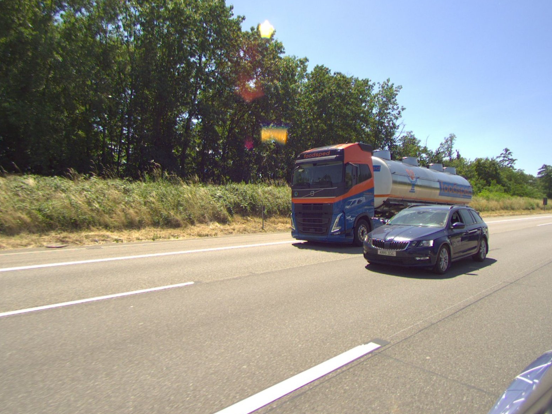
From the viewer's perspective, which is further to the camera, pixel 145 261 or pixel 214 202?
pixel 214 202

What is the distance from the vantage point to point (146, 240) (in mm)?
13272

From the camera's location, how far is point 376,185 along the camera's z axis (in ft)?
44.0

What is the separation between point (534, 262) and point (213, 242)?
31.6 ft

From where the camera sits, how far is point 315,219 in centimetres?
1308

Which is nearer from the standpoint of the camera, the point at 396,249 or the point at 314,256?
the point at 396,249

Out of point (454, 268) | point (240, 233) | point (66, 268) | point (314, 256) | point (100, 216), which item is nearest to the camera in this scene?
point (66, 268)

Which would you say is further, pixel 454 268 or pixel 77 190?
pixel 77 190

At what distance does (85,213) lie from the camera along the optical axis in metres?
13.3

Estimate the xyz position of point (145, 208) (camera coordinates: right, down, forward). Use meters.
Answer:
(-5.90, 0.07, 15.44)

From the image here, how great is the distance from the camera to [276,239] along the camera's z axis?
573 inches

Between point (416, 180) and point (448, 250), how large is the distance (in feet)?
28.1

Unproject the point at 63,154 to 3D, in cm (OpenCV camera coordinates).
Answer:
(-1235, -296, 1933)

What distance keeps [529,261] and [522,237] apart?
760cm

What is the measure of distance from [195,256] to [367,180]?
6.92 m

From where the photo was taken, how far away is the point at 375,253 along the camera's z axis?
337 inches

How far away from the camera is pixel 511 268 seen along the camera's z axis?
8.45m

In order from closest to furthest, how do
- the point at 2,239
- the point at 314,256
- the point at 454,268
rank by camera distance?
1. the point at 454,268
2. the point at 314,256
3. the point at 2,239

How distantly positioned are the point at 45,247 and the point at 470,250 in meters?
12.5

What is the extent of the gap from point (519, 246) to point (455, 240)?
624cm

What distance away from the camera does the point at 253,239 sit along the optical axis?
1422 centimetres

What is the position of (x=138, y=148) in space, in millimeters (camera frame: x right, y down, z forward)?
(-10702, -4404, 26456)

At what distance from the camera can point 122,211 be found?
47.7 feet
